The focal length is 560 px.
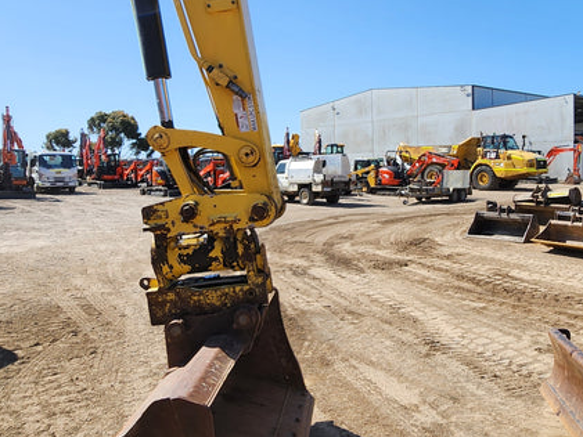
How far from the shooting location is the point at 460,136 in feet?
150

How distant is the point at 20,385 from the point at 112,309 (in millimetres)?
2460

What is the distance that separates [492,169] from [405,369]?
22.8 m

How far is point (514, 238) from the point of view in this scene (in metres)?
11.4

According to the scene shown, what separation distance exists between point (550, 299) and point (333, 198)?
1612 cm

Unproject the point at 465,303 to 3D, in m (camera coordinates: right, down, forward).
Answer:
(2.23, 1.07, 6.85)

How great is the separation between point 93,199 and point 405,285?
22.9m

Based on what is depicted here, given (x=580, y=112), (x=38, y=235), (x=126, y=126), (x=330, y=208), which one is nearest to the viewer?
(x=38, y=235)

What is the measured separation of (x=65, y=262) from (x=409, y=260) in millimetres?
6316

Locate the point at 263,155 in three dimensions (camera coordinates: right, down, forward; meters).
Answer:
(-0.12, -0.34, 3.00)

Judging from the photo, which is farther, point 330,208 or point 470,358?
point 330,208

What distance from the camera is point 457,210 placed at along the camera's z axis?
60.1 feet

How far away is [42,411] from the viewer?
4.55 m

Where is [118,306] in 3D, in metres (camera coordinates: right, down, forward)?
(-2.14, 1.11, 7.69)

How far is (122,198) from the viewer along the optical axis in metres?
29.1

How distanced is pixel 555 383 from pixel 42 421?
3620 millimetres

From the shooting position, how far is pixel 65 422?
4.34 meters

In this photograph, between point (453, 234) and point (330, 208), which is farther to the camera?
point (330, 208)

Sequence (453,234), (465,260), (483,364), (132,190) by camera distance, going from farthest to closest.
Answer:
(132,190)
(453,234)
(465,260)
(483,364)

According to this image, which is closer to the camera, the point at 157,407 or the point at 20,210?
the point at 157,407

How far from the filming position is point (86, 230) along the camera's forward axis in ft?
52.5

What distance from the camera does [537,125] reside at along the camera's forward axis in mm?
41251

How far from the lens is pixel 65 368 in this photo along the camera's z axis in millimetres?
5467
